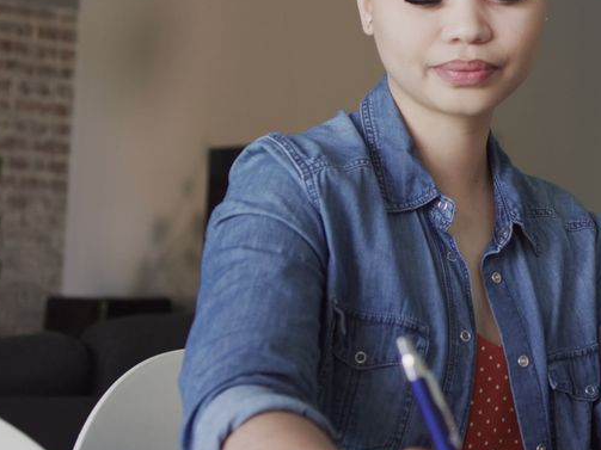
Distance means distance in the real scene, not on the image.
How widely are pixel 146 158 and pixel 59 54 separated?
962mm

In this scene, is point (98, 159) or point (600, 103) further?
point (98, 159)

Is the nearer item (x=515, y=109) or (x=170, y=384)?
(x=170, y=384)

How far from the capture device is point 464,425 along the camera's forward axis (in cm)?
116

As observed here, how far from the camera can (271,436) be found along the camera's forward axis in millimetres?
814

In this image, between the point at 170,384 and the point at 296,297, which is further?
the point at 170,384

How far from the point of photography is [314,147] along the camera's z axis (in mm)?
1150

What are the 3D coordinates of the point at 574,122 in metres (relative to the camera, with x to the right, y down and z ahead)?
(1.07, -0.40, 4.99)

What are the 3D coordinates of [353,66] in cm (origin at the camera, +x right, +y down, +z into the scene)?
(22, -68, 548)

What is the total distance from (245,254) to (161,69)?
5.21m

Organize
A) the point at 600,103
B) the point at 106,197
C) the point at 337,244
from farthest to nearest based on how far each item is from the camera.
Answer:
the point at 106,197
the point at 600,103
the point at 337,244

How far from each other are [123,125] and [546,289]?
527 centimetres

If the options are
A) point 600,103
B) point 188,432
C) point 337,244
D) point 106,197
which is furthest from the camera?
point 106,197

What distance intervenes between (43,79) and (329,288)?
5825mm

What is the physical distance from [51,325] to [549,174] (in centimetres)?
256

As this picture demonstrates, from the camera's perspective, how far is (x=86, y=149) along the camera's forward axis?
669 centimetres

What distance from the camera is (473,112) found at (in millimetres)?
1153

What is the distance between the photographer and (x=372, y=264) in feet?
3.68

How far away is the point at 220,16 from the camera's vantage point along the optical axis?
5.80 metres

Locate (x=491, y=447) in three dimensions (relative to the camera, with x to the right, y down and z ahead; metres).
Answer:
(0.18, 0.20, 1.18)

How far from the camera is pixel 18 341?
2.38 metres

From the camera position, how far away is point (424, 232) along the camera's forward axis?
3.86 ft

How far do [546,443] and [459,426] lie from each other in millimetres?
98
